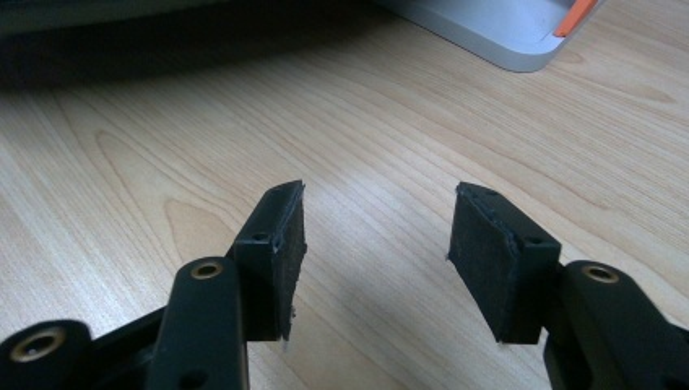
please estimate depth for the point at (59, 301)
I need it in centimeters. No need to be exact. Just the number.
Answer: 13
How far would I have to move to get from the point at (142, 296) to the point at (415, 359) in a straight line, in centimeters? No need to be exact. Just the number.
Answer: 10
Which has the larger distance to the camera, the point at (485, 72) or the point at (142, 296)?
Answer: point at (485, 72)
